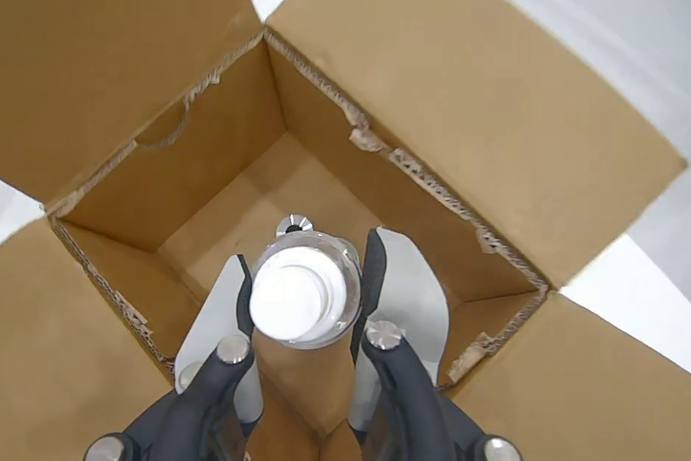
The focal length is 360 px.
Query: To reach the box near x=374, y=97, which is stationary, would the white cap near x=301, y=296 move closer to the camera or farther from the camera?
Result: farther
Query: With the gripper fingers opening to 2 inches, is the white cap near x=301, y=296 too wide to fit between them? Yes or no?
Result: no
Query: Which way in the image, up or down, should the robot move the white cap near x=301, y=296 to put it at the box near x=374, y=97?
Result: up
